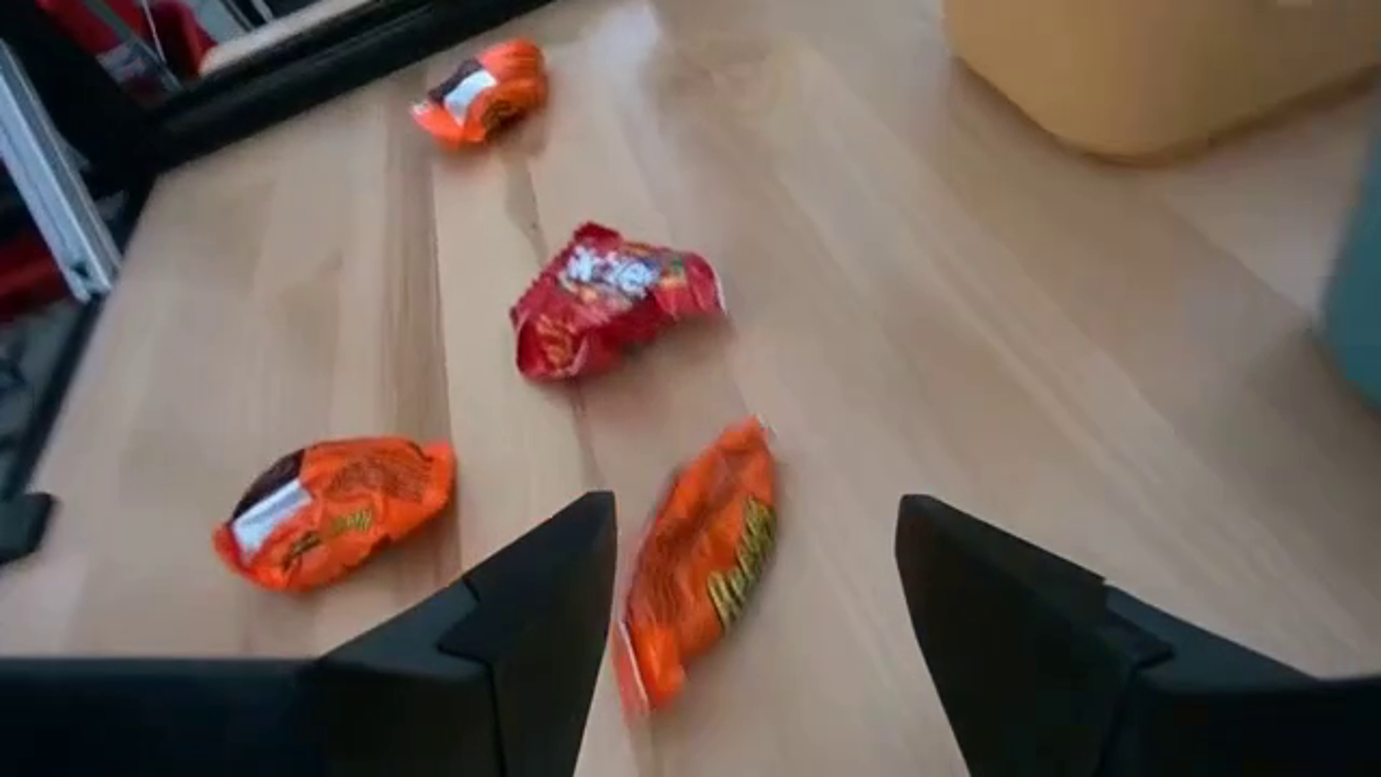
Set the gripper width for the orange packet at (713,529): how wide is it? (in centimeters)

The orange packet at (713,529): about 2.9 cm.

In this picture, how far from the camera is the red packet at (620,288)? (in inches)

Somewhere near 8.8 in.

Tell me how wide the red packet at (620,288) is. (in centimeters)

Probably around 6.5 cm.

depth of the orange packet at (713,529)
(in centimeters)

Maybe 17.4 cm.

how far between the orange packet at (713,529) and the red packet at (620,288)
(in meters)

Approximately 0.088 m.

